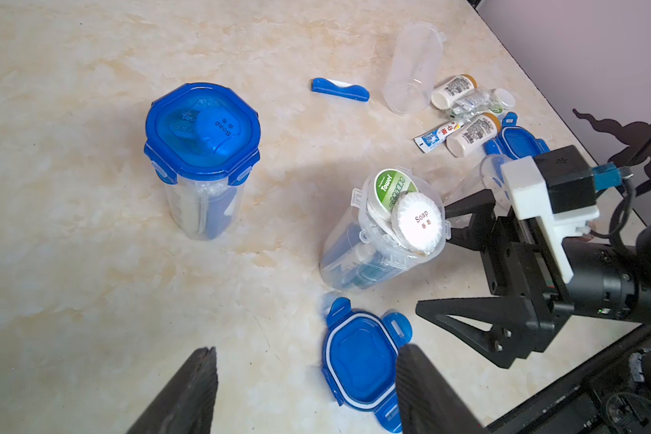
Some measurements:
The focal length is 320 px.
the blue lid @ (201, 123) span across - 8.3 centimeters
viewer distance to the blue lid @ (201, 123) - 25.1 centimeters
the blue lid @ (201, 123) to the round white soap packet @ (417, 219) straight line - 18.4 centimeters
the round white soap packet @ (417, 219) depth value - 25.8 centimeters
